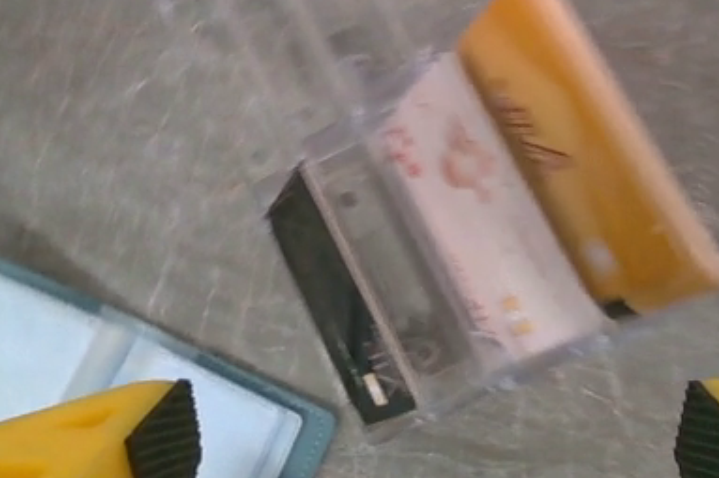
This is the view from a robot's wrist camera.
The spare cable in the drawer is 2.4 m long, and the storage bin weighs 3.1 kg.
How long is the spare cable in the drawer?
The spare cable is 2.4 m long.
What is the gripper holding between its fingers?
Nothing
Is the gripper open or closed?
The gripper is open, with its fingers spread wide apart.
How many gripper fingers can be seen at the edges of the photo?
Two
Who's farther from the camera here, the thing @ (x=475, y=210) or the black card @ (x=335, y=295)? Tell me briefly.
That would be the black card.
